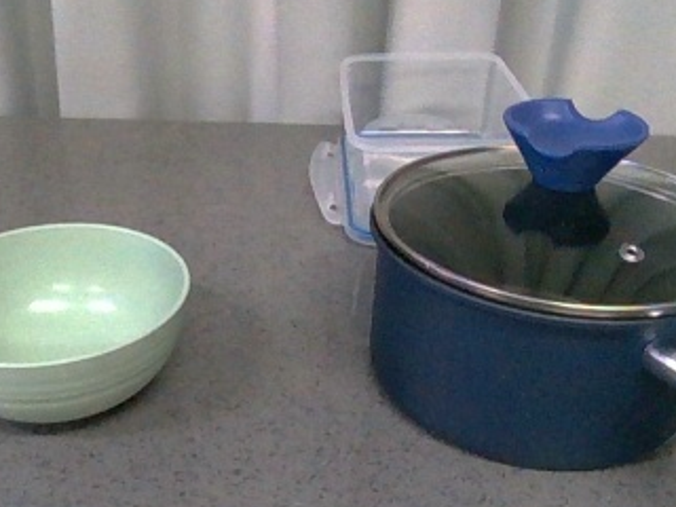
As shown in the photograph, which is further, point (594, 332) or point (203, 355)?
point (203, 355)

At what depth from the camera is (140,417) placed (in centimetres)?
39.7

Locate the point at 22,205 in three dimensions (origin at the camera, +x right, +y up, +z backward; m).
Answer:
(-0.232, 0.035, -0.602)

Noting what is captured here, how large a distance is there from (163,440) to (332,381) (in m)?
0.095

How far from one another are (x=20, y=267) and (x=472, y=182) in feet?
0.794

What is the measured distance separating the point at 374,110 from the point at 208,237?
0.262m

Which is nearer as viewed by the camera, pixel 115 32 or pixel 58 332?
pixel 58 332

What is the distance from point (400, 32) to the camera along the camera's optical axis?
74.3 centimetres

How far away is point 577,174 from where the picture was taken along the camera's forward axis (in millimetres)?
374

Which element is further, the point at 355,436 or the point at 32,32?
the point at 32,32

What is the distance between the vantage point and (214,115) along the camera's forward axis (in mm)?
797

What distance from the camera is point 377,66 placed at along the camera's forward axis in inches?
29.30

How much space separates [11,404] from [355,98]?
1.533 ft

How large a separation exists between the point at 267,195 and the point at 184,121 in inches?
7.14

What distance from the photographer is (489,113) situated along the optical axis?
0.748 metres

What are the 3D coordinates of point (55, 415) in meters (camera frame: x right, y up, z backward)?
(-0.126, -0.072, -0.362)

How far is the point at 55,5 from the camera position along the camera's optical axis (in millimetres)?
729

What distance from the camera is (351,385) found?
1.412 ft

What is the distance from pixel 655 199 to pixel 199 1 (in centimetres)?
47.6

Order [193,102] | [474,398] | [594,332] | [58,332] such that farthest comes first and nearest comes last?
[193,102] → [58,332] → [474,398] → [594,332]

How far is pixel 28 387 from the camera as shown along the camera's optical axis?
344 millimetres

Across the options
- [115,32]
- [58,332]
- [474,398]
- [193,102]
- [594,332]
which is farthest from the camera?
[193,102]

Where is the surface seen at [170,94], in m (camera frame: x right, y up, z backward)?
(-0.159, 0.150, -0.791)
